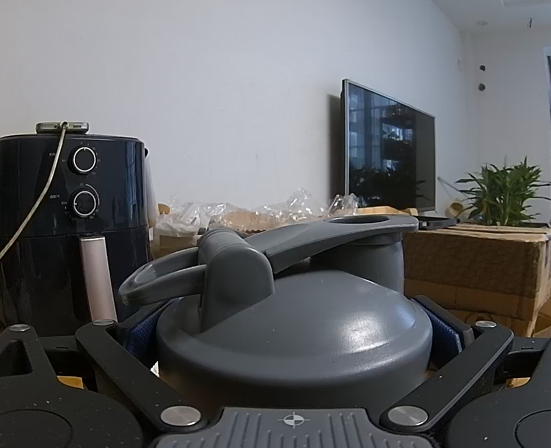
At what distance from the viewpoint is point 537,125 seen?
8.459 feet

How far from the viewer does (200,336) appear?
0.094 meters

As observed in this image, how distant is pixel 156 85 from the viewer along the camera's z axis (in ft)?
3.366

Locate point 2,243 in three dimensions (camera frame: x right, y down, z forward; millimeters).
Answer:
(-367, 29, 423)

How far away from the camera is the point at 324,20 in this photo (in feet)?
4.950

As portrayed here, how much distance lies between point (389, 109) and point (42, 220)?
1.690m

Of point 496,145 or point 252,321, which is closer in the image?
point 252,321

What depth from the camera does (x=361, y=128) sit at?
1.632 metres

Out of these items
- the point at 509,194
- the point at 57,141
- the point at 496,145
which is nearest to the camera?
the point at 57,141

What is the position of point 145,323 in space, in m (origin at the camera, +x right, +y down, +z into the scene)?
(-0.037, 0.029, 0.104)

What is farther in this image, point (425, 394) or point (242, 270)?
point (242, 270)

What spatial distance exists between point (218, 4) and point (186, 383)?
51.61 inches

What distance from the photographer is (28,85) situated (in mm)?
759

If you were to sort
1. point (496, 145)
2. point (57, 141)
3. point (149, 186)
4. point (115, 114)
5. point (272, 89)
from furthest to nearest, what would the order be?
point (496, 145) → point (272, 89) → point (115, 114) → point (149, 186) → point (57, 141)

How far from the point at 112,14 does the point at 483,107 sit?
2.990 metres

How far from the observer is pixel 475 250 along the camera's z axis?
0.388 metres

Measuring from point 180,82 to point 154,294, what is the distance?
3.639 ft

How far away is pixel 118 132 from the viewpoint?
3.156 feet

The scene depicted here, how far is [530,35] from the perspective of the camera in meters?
2.478

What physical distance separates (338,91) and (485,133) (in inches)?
77.28

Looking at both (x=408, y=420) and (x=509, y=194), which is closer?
(x=408, y=420)

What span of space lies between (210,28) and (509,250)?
3.666 ft

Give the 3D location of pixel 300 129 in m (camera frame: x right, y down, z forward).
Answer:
(0.097, -0.366, 1.465)
